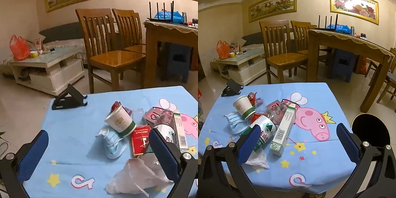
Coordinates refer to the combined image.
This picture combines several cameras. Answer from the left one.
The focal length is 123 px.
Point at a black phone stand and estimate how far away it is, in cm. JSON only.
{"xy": [69, 99], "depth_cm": 50.7}
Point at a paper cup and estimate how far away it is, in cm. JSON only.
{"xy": [120, 121], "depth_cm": 30.6}
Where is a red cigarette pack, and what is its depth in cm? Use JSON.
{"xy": [140, 141], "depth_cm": 30.3}
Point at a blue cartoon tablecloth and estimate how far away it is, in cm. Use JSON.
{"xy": [77, 134], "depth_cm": 36.7}
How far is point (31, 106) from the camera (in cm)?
133.0
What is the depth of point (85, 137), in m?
0.356
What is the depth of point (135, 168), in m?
0.197
